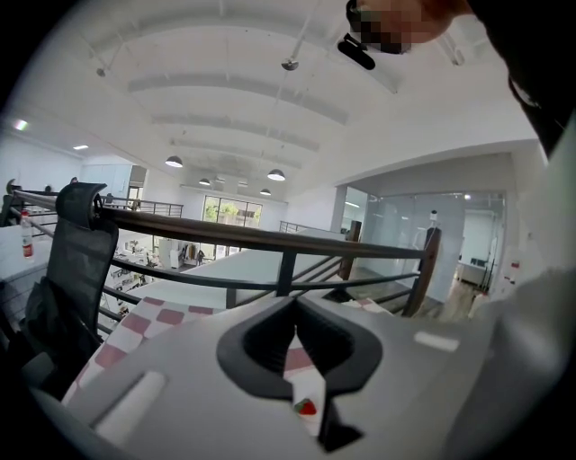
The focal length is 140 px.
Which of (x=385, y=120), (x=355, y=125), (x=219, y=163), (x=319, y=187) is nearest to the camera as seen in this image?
(x=385, y=120)

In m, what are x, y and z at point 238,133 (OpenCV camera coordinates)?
(-1.522, -2.871, 3.374)

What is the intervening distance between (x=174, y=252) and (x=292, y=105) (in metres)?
6.32

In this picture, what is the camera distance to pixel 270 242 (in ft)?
1.66

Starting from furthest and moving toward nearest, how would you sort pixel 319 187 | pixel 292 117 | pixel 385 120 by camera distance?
1. pixel 319 187
2. pixel 292 117
3. pixel 385 120

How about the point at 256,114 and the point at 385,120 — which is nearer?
the point at 385,120

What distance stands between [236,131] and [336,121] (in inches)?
108.86

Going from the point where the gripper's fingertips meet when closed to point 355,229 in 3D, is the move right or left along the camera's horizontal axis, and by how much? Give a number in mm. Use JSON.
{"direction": "right", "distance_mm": 1182}

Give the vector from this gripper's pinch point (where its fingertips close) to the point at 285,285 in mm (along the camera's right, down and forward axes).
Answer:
(-28, 185, 451)

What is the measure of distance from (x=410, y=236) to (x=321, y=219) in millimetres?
2500

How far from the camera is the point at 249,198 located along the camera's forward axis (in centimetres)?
527.8

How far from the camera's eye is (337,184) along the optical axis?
3.18 meters

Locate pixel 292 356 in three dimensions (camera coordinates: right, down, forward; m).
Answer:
(0.004, 0.329, 0.278)

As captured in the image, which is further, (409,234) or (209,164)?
(209,164)

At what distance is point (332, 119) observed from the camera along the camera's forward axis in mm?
2493

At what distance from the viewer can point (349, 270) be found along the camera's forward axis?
2.42m

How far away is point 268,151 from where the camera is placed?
410.7cm

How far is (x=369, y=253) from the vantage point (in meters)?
0.69

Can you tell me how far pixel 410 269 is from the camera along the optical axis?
2689 mm

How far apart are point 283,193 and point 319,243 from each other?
5.36 meters

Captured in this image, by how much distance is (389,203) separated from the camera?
360.4 centimetres

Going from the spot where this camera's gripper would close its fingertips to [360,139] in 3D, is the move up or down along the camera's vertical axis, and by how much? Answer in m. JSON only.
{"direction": "up", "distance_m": 1.848}

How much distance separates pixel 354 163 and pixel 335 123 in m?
1.26

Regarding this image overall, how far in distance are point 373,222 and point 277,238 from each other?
440.8 cm

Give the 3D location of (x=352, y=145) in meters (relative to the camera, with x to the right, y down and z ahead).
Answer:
(1.310, -1.791, 2.464)

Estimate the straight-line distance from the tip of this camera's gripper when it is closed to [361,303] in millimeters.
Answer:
661
